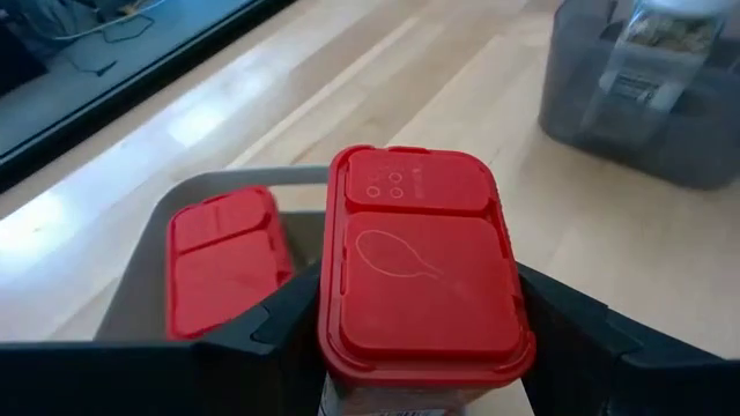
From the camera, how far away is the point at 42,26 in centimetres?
225.5

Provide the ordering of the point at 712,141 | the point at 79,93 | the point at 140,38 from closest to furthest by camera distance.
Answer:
the point at 712,141 → the point at 79,93 → the point at 140,38

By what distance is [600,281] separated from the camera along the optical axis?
0.21m

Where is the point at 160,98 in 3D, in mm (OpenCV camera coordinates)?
(-209, -111, 365)

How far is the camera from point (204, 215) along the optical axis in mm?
156

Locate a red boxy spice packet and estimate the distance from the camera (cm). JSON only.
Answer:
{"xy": [422, 283], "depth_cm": 8.2}

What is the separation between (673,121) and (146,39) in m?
2.59

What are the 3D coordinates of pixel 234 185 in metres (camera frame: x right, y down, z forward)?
(-0.068, -0.013, 0.182)

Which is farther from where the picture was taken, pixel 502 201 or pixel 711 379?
pixel 502 201

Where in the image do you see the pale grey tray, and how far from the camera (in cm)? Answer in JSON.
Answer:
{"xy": [231, 180], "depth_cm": 18.1}

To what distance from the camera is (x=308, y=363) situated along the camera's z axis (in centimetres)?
7.6

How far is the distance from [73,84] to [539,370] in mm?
2523

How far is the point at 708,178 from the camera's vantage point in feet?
0.74

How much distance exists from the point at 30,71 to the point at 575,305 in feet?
9.26

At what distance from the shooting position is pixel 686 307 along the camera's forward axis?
0.642ft

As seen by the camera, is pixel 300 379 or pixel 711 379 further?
pixel 300 379

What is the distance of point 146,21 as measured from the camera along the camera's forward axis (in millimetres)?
2263

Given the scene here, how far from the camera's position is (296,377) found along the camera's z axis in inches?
2.72

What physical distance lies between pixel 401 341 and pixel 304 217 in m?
0.12
